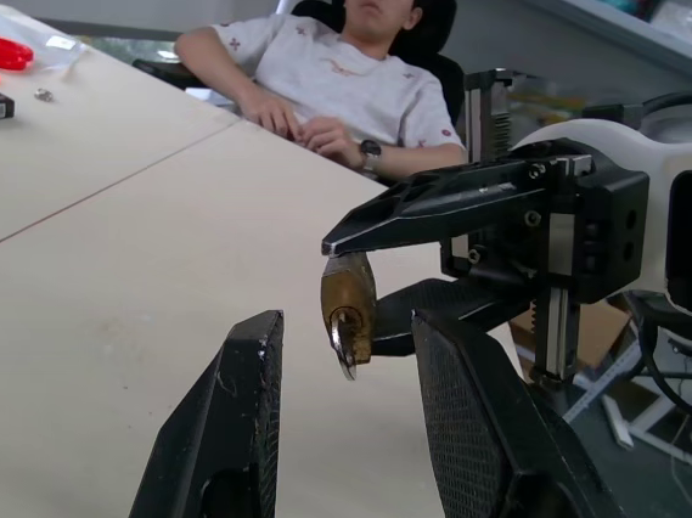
Query: Leaving out the nearer of the seated person at (332,79) and the padlock at (348,307) to the camera, is the padlock at (348,307) the one left?
Result: no
Query: If a grayscale depth render shows close things white and distant things black, which would be whiter, the padlock at (348,307) or the seated person at (332,79)?
Result: the padlock
Query: After a quarter turn clockwise of the image, which of the seated person at (332,79) or the padlock at (348,307) lies closer to the left edge?
Result: the padlock
